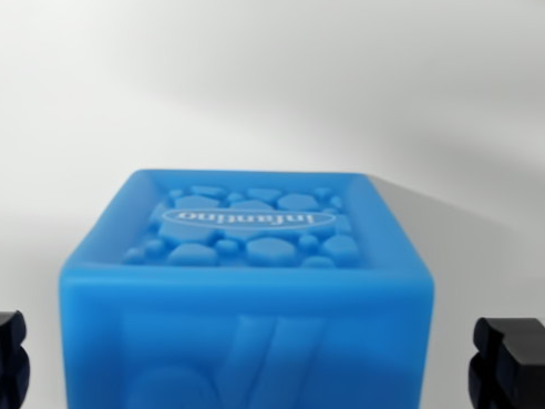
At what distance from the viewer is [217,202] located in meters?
0.110

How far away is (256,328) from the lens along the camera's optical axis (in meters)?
0.081

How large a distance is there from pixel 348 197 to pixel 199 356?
47 millimetres

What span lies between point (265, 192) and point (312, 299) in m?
0.039

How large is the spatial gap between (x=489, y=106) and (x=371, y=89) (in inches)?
1.01

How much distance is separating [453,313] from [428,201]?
0.096 feet

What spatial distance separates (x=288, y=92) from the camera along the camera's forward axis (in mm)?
119

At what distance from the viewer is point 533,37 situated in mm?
117

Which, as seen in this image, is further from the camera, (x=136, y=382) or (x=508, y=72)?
(x=508, y=72)

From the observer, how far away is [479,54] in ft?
0.387

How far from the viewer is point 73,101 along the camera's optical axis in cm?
11.9

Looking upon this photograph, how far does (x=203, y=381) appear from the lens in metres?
0.083

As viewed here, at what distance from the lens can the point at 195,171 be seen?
0.123 meters

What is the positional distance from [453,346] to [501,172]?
4.4 centimetres

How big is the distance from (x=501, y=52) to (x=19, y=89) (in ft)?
0.334

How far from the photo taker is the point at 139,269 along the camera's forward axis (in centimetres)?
8.0

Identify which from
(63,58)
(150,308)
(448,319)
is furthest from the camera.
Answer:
(448,319)

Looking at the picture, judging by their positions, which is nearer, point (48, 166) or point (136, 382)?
point (136, 382)

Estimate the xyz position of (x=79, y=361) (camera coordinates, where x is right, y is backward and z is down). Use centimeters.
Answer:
(-2.8, -8.1, 2.3)

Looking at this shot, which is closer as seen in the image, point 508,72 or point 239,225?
point 239,225

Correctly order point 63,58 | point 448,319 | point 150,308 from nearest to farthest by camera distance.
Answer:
1. point 150,308
2. point 63,58
3. point 448,319

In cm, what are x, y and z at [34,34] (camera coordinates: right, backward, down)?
(-4.9, -11.5, -3.5)

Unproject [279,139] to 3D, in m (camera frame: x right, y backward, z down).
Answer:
(0.002, -0.123, -0.014)
